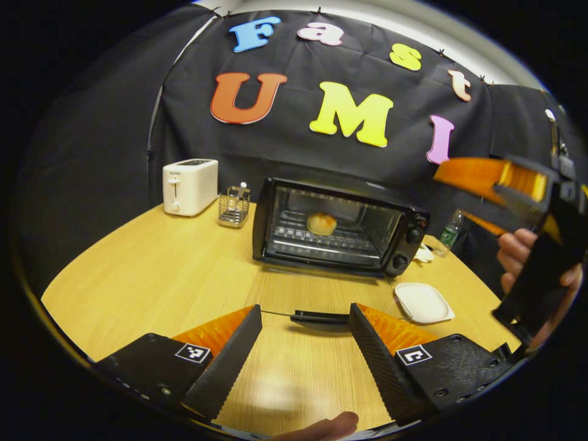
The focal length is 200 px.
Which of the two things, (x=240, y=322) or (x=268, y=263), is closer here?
(x=240, y=322)

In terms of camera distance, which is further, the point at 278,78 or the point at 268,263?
the point at 278,78

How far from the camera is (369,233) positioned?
0.46 m

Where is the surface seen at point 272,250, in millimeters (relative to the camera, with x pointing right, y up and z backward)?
(-43, -65, -373)

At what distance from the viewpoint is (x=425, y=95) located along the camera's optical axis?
0.57 meters

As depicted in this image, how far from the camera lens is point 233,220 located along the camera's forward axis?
0.49m

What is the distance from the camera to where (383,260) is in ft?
1.17

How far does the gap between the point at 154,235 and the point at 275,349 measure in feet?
1.30

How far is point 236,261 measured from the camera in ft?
1.22

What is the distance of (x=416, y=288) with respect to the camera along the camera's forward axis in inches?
13.59

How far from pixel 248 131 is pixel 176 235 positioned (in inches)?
19.45

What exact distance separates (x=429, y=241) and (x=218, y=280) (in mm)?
718

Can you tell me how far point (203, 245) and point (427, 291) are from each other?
51.6cm

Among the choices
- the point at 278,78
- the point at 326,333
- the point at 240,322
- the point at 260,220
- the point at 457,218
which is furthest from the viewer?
the point at 278,78

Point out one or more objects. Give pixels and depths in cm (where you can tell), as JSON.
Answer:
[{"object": "electric oven", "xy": [337, 229]}, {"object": "door handle", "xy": [319, 317], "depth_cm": 22.5}, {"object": "worktop", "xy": [166, 288], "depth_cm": 25.8}]

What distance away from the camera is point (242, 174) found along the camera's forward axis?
719 mm

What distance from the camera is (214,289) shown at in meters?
0.29

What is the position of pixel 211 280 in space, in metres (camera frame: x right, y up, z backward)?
(-0.146, -0.116, -0.306)
